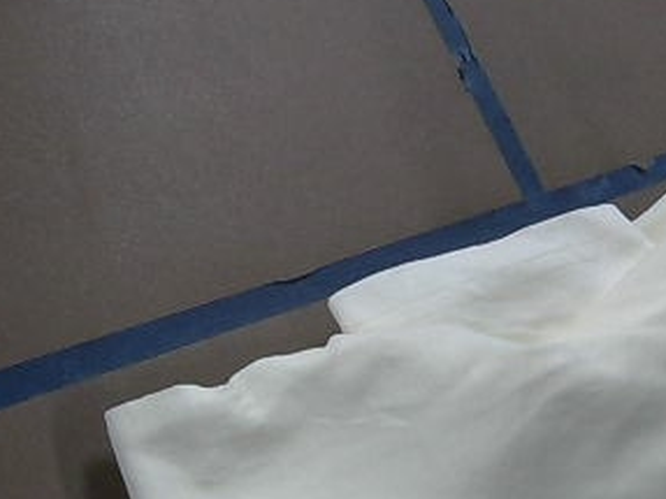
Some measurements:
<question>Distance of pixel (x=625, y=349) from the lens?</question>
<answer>approx. 30.9 centimeters</answer>
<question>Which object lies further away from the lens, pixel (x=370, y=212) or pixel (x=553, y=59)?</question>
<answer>pixel (x=553, y=59)</answer>
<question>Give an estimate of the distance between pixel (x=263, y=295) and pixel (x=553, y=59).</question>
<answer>approx. 15.2 centimeters</answer>
